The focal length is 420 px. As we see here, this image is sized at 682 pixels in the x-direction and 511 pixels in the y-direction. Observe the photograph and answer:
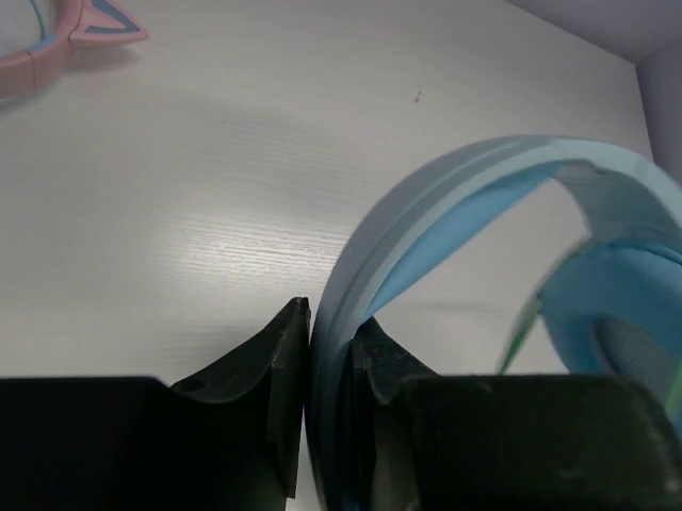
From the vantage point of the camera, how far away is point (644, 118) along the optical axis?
64.7cm

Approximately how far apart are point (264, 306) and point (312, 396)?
8.28 inches

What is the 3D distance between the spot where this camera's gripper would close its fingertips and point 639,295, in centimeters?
12.2

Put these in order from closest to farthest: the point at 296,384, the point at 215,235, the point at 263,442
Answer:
the point at 263,442 → the point at 296,384 → the point at 215,235

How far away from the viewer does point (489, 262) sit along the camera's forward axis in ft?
1.419

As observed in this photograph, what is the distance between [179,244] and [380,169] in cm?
19.4

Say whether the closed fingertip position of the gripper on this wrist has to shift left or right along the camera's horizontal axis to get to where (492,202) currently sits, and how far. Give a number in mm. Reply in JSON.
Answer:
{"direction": "right", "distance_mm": 50}

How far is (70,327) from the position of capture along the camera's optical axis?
10.18 inches

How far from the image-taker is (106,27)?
0.279m

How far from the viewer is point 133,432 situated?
3.2cm

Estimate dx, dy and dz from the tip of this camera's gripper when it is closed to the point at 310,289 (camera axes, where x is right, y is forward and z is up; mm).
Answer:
(-21, 188, -6)

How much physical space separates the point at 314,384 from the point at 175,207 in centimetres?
23.3

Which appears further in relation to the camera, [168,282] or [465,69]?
[465,69]

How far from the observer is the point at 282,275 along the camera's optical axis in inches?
12.93

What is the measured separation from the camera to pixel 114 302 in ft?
0.893

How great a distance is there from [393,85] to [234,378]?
1.326 ft

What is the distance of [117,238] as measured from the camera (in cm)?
28.1

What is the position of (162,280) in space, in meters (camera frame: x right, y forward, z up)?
(-0.126, 0.288, -0.013)

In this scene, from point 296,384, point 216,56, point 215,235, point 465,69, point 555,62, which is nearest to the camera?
point 296,384

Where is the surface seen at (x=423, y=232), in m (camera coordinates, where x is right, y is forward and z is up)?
(0.022, 0.115, 0.008)

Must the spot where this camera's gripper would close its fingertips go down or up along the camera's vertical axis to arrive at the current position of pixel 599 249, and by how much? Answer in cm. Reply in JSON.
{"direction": "up", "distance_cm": 2.1}

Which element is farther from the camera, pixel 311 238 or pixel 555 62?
pixel 555 62

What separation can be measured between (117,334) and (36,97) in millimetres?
167

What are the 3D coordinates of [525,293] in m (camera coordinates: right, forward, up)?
(0.196, 0.448, -0.034)

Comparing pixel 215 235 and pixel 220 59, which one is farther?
pixel 220 59

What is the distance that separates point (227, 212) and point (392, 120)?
195 mm

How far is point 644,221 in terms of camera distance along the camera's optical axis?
0.149 m
